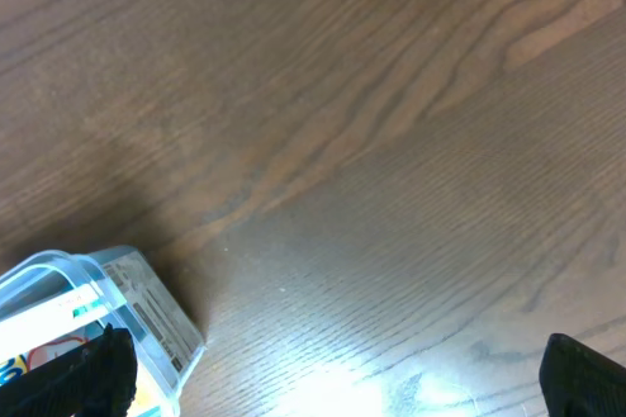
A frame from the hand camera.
Prompt: Give the lateral move that would center the gripper on the container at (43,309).
(1) left 18.5 cm
(2) right 18.5 cm
Response: 1

Prompt: tcp to the container along the approach axis, how far
(1) 4.0 cm
(2) 13.4 cm
(3) 7.3 cm
(4) 24.7 cm
Response: 2

